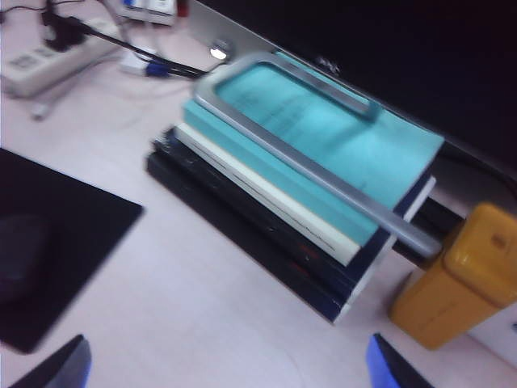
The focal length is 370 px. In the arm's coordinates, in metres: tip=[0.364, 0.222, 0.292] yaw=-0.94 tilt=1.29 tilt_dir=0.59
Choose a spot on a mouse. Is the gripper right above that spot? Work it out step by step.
Mouse: at (19, 259)
Where the gripper would land: below the image
Offset right in the image: about -0.187 m
Offset up in the image: about 0.140 m
Image right, in the arm's axes = (cos(yaw), sin(yaw)) = (cos(-0.94), sin(-0.94)) = (0.590, -0.808)
Image up, in the arm's axes = (-sin(yaw), cos(yaw)) = (0.808, 0.590)
Move = offset right * image right + offset up * image up = -0.187 * (0.590, -0.808) + 0.140 * (0.808, 0.590) = (0.003, 0.234) m
Goal = tip + move = (0.364, 0.222) + (0.003, 0.234) = (0.367, 0.456) m
Distance to move = sqrt(0.003^2 + 0.234^2) = 0.234 m
Lined up (within 0.02 m)? 0.234 >= 0.02, so no
